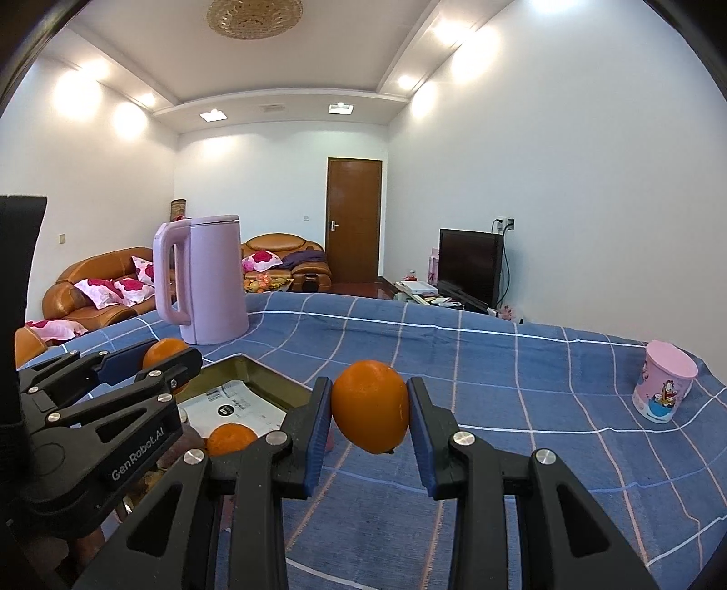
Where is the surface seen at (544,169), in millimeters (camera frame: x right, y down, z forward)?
(958, -771, 1133)

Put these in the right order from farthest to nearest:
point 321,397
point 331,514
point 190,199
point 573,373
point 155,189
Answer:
point 190,199 > point 155,189 > point 573,373 > point 331,514 > point 321,397

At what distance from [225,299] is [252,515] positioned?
17.38 inches

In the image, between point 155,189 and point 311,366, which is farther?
point 155,189

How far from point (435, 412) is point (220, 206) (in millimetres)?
4632

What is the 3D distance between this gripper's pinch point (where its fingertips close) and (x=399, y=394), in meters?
0.03

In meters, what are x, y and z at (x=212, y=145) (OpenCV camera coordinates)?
(-2.498, -2.715, 3.411)

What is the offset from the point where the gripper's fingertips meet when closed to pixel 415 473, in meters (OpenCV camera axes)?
(0.039, 0.096, 0.071)

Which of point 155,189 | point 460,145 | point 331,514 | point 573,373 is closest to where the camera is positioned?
point 331,514

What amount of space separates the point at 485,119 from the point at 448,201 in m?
0.86

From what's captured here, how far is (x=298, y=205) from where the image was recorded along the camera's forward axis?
157.35 inches

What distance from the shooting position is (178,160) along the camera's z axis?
10.924ft

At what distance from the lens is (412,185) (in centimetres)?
310.1

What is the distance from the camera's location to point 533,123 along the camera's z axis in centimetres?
110.9

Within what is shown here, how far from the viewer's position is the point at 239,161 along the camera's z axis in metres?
3.61

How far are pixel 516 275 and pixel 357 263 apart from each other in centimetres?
319.8

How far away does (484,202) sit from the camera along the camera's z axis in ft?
5.76

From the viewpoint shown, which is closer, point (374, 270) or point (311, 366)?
point (311, 366)

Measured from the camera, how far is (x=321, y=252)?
3.65 metres

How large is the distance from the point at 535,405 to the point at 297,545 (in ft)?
0.96

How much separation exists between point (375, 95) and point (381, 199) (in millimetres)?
1742

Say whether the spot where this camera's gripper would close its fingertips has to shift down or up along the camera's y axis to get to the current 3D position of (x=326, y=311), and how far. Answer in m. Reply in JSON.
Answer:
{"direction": "up", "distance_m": 0.038}

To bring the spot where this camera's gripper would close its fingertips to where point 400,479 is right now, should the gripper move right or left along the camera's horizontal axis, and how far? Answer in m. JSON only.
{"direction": "right", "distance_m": 0.026}

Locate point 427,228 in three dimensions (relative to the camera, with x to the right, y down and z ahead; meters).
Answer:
(0.630, -0.876, 2.762)

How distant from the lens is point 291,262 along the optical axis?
3438 millimetres

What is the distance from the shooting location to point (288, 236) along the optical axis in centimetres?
385.3
